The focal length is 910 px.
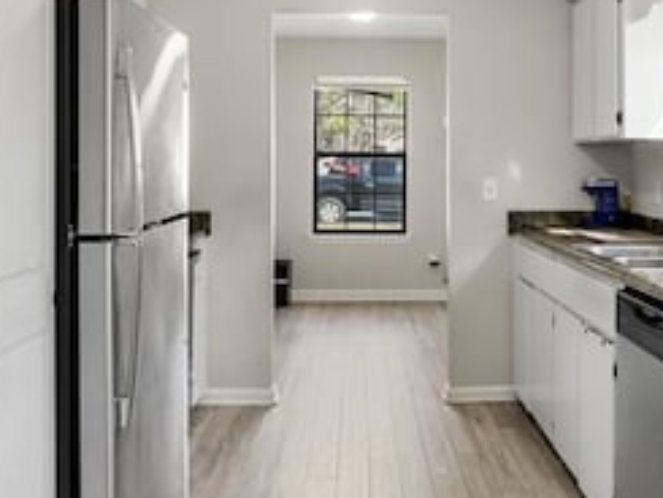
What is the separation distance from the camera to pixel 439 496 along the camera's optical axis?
12.3 feet

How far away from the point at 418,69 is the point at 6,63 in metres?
7.08

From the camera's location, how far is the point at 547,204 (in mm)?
5163

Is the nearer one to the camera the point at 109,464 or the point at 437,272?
the point at 109,464

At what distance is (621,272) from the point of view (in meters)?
3.01

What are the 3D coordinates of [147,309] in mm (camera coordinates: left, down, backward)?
(504, 160, -2614)

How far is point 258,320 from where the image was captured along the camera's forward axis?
5.26m

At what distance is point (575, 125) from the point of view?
5.00m

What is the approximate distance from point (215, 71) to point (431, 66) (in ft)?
13.1

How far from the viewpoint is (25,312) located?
2084mm

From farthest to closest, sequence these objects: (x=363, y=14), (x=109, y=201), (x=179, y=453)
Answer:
1. (x=363, y=14)
2. (x=179, y=453)
3. (x=109, y=201)

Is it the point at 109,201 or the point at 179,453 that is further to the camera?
the point at 179,453

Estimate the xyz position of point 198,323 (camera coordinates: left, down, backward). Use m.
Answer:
(0.71, 0.39, -5.14)

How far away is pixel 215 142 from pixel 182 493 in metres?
2.46

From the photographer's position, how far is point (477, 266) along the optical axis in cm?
520

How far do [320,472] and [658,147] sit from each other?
2273mm

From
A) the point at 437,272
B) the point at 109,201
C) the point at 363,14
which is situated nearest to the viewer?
the point at 109,201

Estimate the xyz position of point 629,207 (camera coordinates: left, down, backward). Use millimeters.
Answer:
(-1658, -238, -4972)

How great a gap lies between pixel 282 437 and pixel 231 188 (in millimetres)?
1443

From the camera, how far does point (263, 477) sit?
4032 millimetres

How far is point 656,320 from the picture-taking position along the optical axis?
267 cm

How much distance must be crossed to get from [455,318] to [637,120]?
5.41 ft
